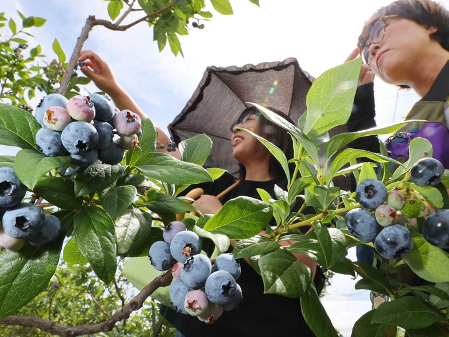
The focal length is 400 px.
Question: Give me the depth of the eyeglasses seen at (375, 36).
Answer: About 90.1 centimeters

Question: What distance is the spot at (11, 200) from the camera at?
Answer: About 28.0 centimeters

Question: What depth would a depth sensor at the camera report for the spot at (94, 73)?
Answer: About 89.8 centimeters

Question: Do you think the spot at (87, 235) or the spot at (289, 84) is closer to the camera?
Answer: The spot at (87, 235)

Question: How much distance lies between the eyeglasses seen at (375, 36) and the spot at (87, 235), point to point?
Answer: About 83.0 centimeters

